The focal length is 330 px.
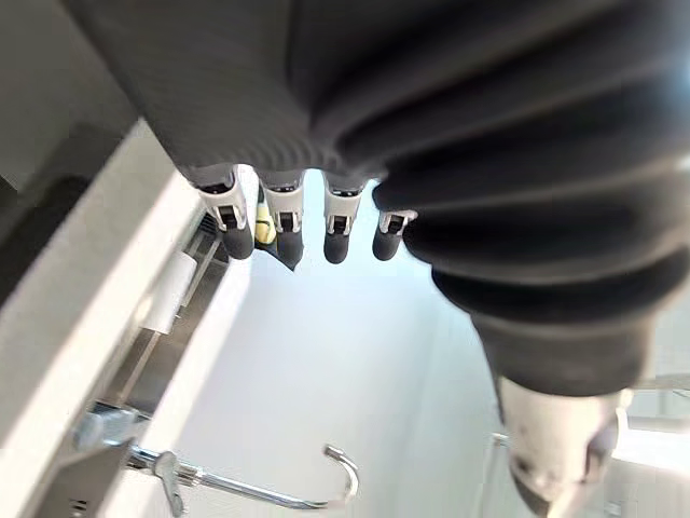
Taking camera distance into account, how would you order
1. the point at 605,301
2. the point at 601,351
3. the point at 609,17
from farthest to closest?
the point at 601,351
the point at 605,301
the point at 609,17

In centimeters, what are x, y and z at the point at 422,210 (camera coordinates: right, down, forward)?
(1.7, -1.4, 8.1)

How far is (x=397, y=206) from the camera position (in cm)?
8.3

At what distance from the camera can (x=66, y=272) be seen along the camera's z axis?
17.9 centimetres

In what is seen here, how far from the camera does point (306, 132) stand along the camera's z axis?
0.073 metres

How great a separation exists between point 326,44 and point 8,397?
0.216 m

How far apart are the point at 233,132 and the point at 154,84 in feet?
0.056

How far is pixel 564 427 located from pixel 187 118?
0.637ft

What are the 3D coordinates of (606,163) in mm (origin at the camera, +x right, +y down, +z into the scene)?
(39, -16, 50)

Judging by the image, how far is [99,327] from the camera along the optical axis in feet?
0.623

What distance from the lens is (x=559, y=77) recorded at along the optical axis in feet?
0.159

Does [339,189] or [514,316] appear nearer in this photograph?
[514,316]

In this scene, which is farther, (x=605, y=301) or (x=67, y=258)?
(x=67, y=258)

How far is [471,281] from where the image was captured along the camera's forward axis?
0.280 ft

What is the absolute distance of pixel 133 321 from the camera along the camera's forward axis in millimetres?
226

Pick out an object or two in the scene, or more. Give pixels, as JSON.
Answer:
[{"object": "cup", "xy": [162, 304]}]

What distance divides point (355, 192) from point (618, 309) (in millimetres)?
115

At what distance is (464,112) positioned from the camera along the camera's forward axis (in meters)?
0.054
